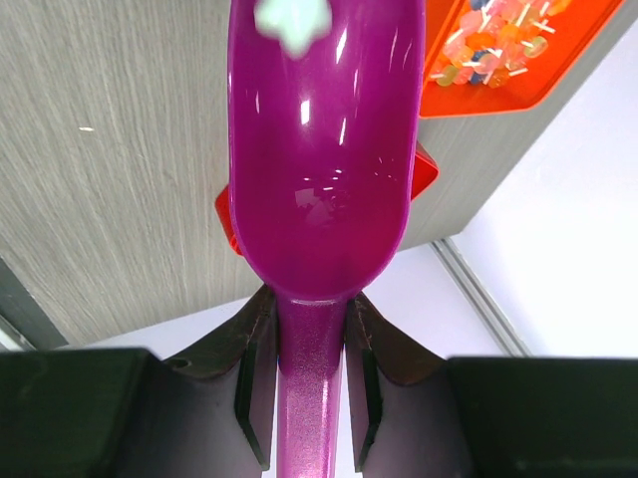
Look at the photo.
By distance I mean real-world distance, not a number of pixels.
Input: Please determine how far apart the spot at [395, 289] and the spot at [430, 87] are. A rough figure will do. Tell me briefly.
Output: 44cm or so.
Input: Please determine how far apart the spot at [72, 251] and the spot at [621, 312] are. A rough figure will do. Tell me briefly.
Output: 71cm or so.
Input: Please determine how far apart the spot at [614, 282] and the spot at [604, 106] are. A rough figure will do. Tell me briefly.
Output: 25cm or so.
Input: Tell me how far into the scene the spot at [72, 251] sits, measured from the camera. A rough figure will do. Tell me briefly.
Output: Approximately 37cm.
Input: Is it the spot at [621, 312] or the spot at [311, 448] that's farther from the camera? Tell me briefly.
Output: The spot at [621, 312], I'd say.
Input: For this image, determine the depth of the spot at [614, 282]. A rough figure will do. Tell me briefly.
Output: Estimated at 56cm.
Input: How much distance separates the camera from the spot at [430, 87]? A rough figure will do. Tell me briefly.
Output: 38cm or so.
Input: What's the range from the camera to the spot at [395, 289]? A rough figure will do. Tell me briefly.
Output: Looks like 75cm.
